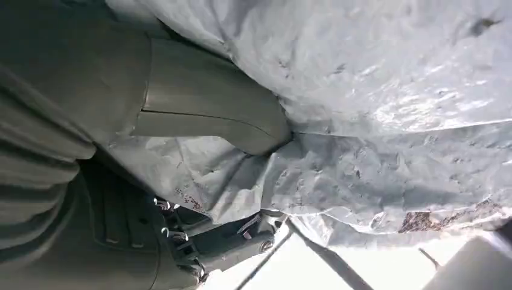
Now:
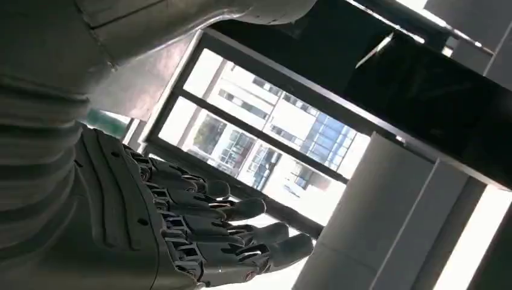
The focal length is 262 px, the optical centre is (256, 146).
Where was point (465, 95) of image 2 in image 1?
out of view
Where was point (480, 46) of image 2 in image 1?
out of view
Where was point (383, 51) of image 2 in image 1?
out of view
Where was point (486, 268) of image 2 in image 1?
out of view
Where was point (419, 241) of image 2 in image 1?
out of view
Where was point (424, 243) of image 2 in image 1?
out of view
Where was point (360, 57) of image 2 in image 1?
out of view
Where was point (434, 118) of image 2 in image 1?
out of view
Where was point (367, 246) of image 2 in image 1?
out of view
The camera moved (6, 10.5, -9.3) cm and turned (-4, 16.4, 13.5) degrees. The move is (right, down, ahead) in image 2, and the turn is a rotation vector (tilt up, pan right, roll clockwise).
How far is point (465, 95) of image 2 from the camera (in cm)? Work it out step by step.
In image 1: out of view, so can't triangulate
Estimated depth ≈ 40.2 cm
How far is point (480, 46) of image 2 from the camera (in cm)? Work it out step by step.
In image 1: out of view, so can't triangulate
Estimated depth ≈ 192.8 cm
